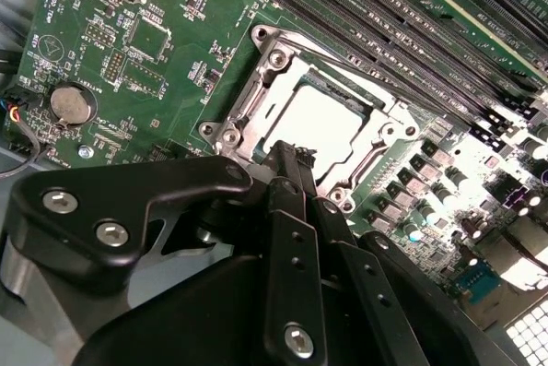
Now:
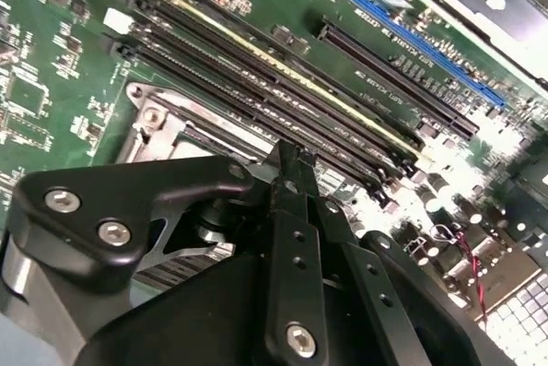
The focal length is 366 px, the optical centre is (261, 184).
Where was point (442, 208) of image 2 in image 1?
[543, 158]
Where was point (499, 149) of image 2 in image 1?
out of view
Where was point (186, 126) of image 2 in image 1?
[309, 70]
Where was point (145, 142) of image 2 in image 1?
[266, 86]
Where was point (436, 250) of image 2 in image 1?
[537, 199]
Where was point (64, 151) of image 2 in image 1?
[178, 99]
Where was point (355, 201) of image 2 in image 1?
[458, 151]
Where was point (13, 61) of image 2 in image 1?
[141, 2]
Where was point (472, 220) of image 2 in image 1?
out of view
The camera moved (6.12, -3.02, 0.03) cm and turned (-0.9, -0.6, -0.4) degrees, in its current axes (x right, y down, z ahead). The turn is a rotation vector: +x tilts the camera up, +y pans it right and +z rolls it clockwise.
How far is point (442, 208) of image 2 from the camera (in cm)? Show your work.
Match in image 1: (543, 158)
Lens distortion: small
Corrected for the turn = (543, 158) rotated by (0.9, 0.6, 0.4) degrees = (550, 154)
Disparity in x = 550 - 442 = 108 px
Pixels from centre = 550 - 261 = 289 px
Depth = (focal length · move right - pixels from centre · move ahead) / disparity = (366 · 6.12 - 289 · 0.03) / 108 = (2239.92 - 8.67) / 108 = 2231.25 / 108 = 20.7 cm
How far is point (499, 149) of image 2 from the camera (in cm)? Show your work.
Match in image 1: out of view, so can't triangulate
Depth ≈ 18.5 cm
